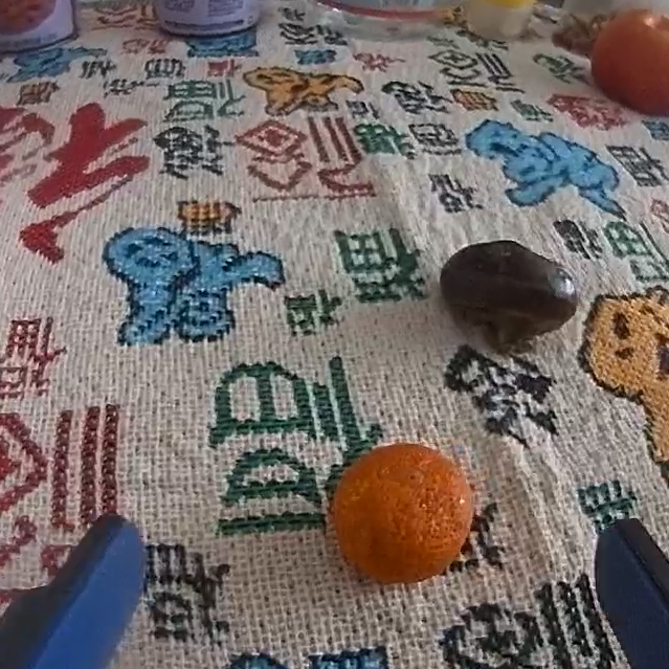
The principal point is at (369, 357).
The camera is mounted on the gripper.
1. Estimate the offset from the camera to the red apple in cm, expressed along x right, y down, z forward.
(16.3, -16.8, 32.5)
